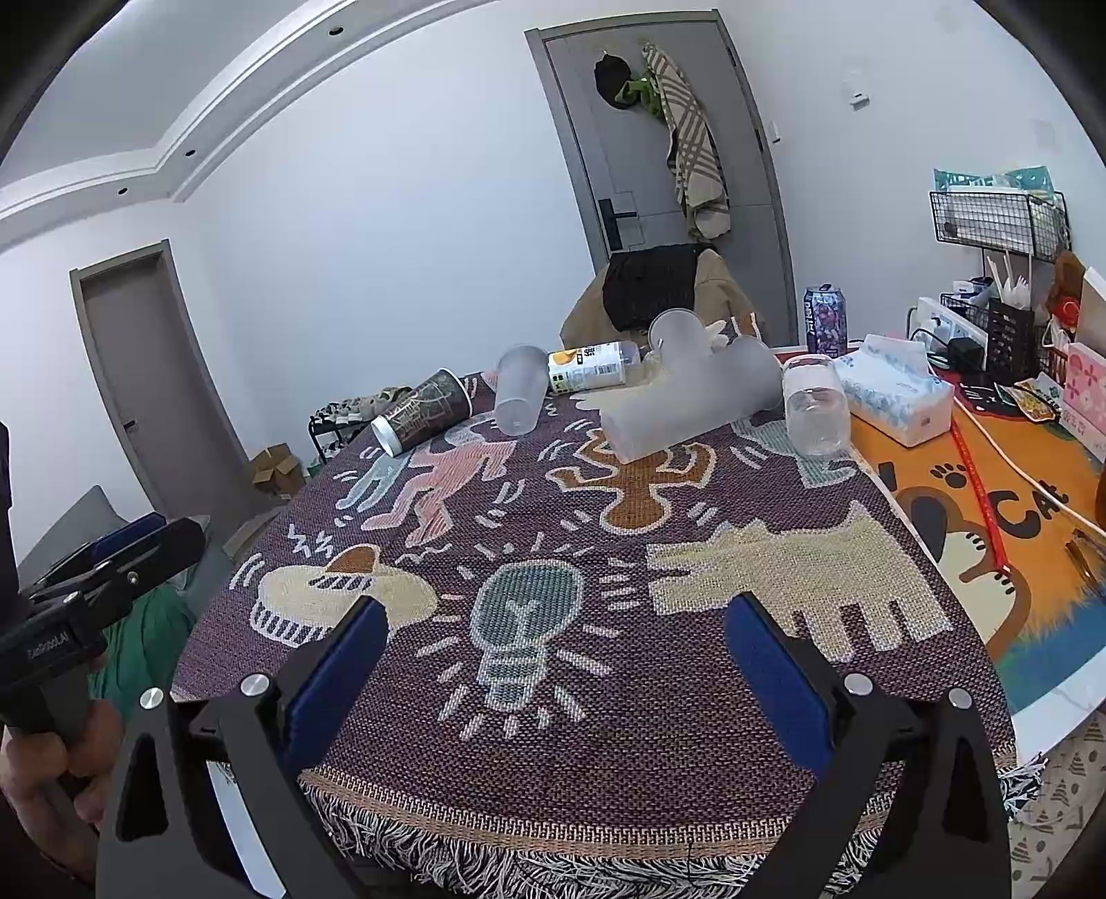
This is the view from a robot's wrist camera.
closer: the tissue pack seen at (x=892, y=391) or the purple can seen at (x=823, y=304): tissue pack
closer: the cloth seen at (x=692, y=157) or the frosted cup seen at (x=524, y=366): frosted cup
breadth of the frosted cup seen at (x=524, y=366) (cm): 6.6
